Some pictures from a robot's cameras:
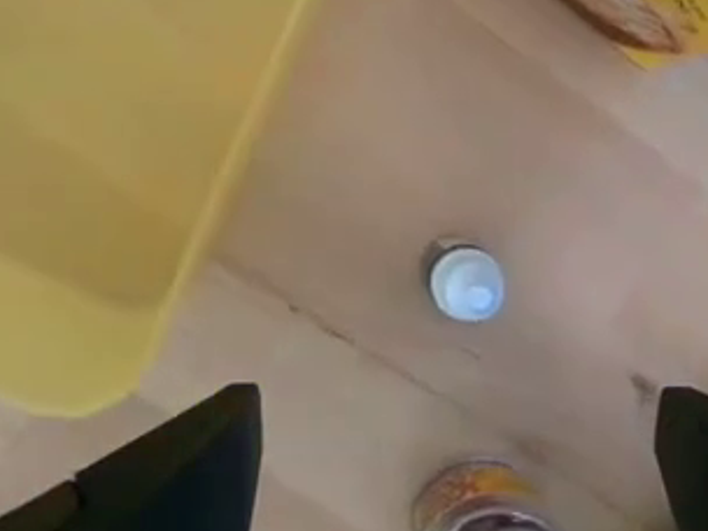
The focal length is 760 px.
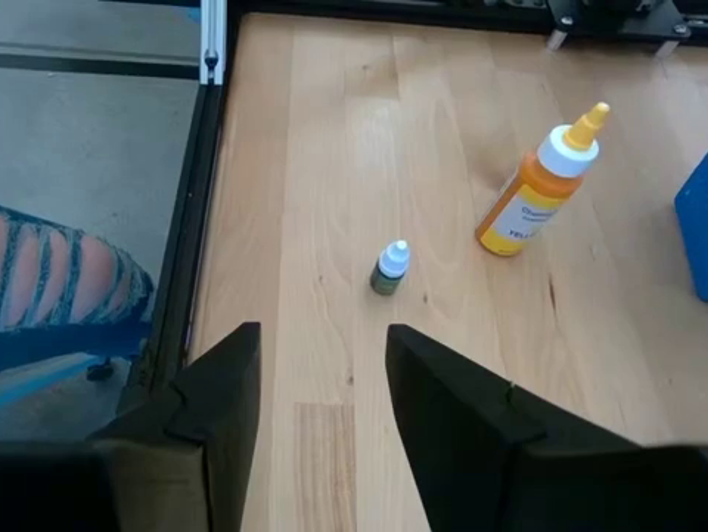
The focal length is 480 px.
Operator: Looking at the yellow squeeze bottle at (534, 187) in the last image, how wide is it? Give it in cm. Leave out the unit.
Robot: 3.3
